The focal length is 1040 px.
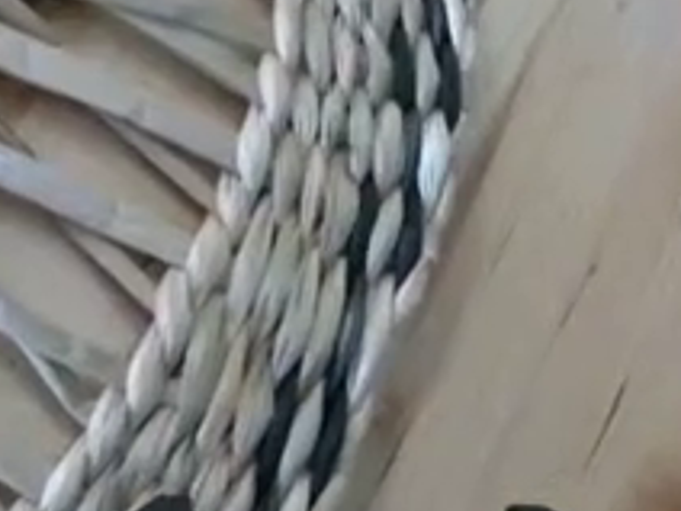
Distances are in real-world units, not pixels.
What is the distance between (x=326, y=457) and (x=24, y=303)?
3.9cm

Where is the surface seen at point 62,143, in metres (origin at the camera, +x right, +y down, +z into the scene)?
(-0.033, -0.013, 0.124)

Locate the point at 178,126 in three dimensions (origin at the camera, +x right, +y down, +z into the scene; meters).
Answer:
(-0.020, -0.016, 0.130)

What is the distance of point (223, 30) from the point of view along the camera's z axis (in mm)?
139

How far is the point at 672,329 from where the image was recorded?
161mm

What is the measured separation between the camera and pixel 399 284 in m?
0.134

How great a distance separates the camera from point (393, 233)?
0.445 ft

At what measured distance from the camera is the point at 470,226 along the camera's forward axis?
0.150 m

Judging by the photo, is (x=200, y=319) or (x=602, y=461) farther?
(x=602, y=461)

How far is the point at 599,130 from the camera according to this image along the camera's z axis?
16.9 cm

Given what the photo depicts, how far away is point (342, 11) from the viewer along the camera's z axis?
0.149m

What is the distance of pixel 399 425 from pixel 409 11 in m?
0.059

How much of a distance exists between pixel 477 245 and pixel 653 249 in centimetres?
3.3

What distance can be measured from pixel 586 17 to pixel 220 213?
0.079m

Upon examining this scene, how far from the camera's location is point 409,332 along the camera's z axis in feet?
0.455

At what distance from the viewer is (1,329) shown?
0.362ft

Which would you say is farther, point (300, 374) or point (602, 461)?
point (602, 461)

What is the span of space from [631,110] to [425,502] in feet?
0.255

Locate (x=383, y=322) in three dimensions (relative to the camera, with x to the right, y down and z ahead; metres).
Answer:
(0.005, 0.009, 0.130)

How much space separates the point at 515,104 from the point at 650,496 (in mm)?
61
